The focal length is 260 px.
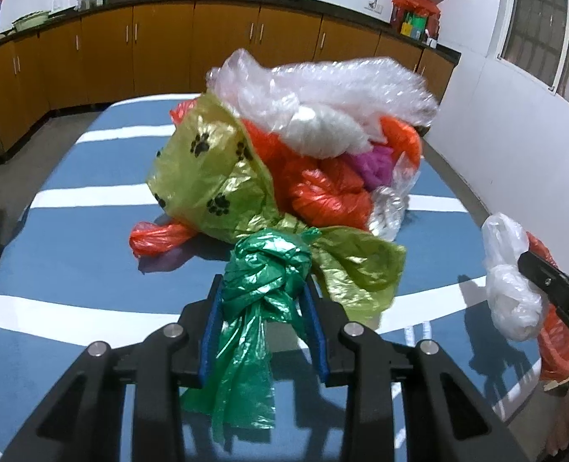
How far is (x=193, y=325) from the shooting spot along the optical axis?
0.254 feet

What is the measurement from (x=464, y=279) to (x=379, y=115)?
18.6 centimetres

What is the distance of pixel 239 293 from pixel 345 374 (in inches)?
2.16

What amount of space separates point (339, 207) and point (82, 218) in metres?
0.218

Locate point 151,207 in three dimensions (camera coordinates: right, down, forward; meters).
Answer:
(-0.116, -0.020, 0.204)

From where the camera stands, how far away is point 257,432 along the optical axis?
11.1 cm

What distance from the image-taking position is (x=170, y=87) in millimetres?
1316

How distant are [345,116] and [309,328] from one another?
0.507 feet

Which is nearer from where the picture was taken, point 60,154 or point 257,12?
point 60,154

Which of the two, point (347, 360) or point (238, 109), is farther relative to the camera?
point (238, 109)

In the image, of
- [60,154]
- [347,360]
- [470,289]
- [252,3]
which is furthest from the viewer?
[252,3]

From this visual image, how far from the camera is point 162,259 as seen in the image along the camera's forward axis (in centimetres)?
17.3

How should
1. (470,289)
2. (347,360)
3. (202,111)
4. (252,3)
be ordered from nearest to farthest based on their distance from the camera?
(347,360) < (202,111) < (470,289) < (252,3)

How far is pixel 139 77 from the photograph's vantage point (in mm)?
1203

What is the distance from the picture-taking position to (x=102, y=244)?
0.167 meters

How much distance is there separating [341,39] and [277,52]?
1.390 feet

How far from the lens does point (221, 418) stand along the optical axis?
0.263 ft

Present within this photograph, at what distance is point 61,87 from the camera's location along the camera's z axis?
40.76 inches

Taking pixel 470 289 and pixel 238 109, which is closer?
pixel 238 109

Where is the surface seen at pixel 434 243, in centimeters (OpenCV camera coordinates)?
(16.2, 1.5, 24.6)

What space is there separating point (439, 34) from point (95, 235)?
2.589 metres

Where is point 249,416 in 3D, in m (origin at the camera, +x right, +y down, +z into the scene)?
(-0.012, 0.075, 0.083)

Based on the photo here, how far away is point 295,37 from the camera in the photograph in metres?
1.223
